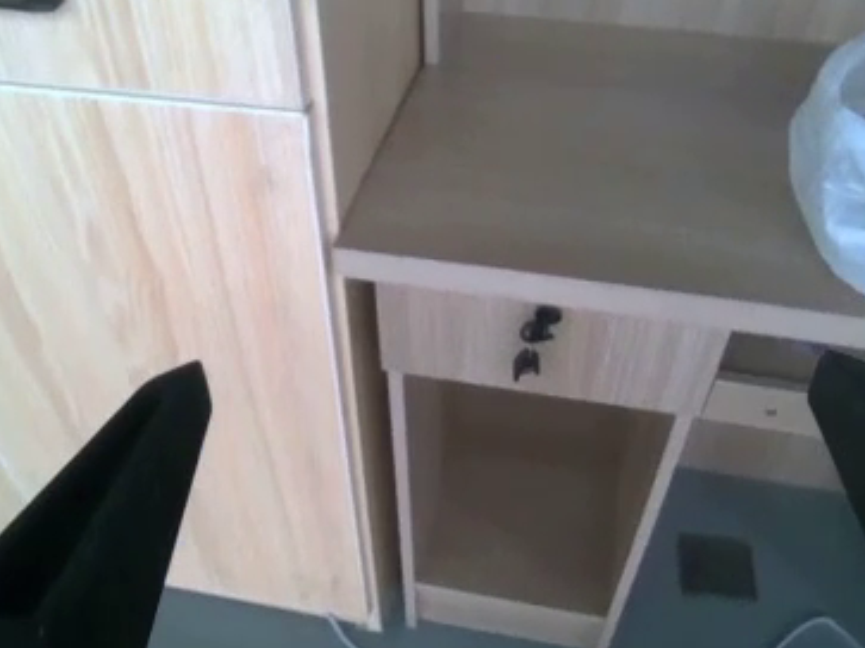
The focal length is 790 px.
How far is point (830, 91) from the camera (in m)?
0.540
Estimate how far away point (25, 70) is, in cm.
51.2
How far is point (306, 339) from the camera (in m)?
0.646
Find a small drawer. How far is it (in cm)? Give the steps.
Pixel: (632, 363)
Opposite edges: (379, 326), (712, 373)
Span in the image = sqrt((712 - 379)^2 + (373 - 326)^2) = 336 px
Physical span ≈ 26.5 cm
Distance = focal length * physical span / span in the image = 790 * 26.5 / 336 = 62.3 cm
